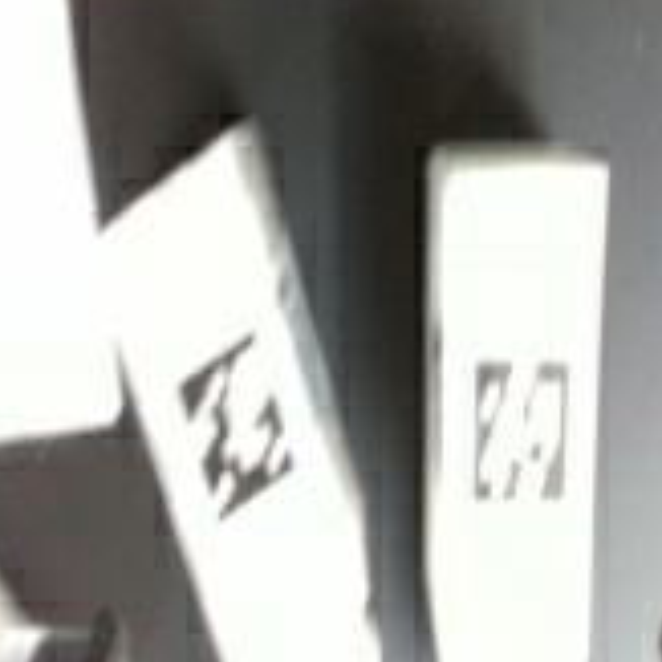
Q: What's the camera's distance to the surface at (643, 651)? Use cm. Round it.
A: 18cm
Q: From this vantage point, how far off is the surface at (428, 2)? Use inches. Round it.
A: 6in
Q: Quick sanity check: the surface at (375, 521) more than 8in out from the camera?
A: no
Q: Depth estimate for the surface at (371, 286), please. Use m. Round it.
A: 0.16m
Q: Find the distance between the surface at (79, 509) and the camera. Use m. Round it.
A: 0.17m
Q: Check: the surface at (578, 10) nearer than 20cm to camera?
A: yes
